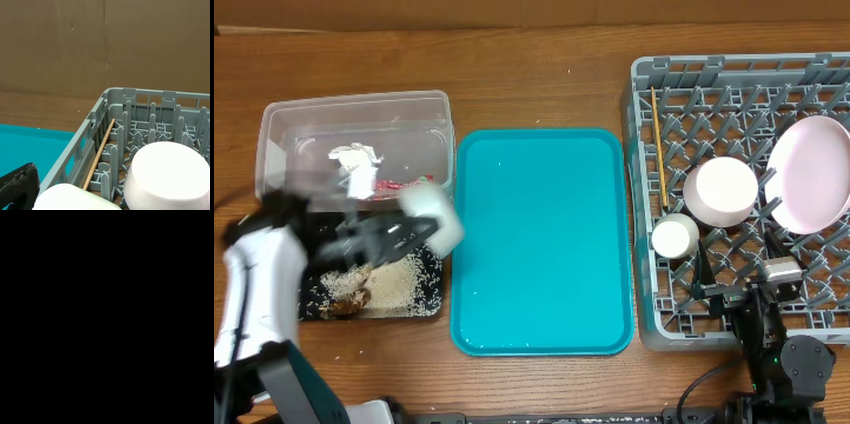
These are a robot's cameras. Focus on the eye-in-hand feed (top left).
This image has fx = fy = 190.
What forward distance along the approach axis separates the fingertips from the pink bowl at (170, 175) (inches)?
3.6
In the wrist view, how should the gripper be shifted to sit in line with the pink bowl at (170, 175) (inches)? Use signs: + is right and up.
(+1.9, -3.7)
